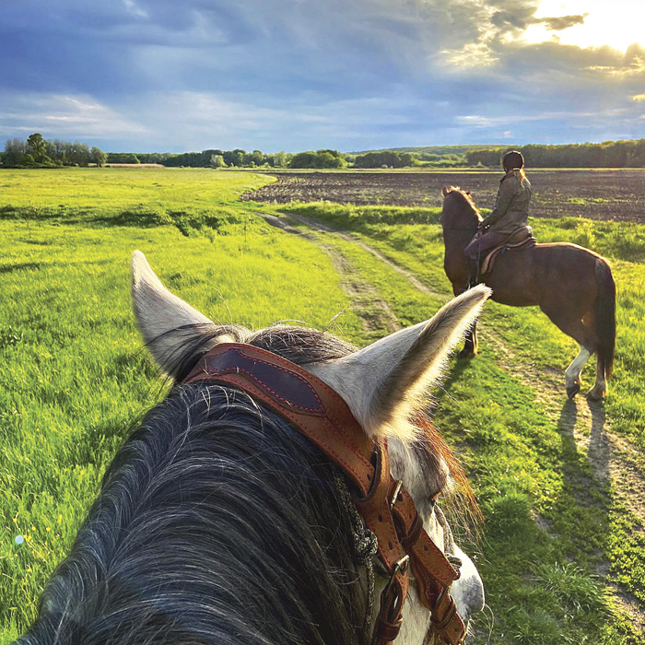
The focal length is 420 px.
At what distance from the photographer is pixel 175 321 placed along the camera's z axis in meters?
1.49

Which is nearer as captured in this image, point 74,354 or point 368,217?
point 74,354

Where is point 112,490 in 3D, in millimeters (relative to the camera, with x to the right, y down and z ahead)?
(-449, 360, 903)

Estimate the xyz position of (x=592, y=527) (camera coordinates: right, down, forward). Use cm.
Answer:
(236, 180, 370)

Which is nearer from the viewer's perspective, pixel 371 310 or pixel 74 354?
pixel 74 354

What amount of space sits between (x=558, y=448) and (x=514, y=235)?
3.28 meters

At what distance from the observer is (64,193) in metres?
30.6

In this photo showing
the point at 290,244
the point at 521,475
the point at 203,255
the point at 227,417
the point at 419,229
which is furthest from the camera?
the point at 419,229

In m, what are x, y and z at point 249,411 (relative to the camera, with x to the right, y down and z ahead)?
(-0.17, 0.20, 0.95)

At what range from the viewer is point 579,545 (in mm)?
3559

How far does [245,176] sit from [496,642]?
3106 inches

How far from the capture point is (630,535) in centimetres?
365

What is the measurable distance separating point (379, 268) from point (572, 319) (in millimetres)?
7581

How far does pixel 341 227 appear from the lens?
23.2 m

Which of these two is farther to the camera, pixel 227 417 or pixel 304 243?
pixel 304 243

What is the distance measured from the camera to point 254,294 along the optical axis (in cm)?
833

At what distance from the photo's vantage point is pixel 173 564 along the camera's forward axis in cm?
76

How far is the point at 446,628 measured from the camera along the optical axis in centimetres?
132

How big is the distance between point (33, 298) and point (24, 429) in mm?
4651

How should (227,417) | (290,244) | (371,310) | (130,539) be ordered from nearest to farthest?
(130,539) → (227,417) → (371,310) → (290,244)

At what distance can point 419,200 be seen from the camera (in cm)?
3466

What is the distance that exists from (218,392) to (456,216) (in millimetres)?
7671

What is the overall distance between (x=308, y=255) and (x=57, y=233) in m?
8.86
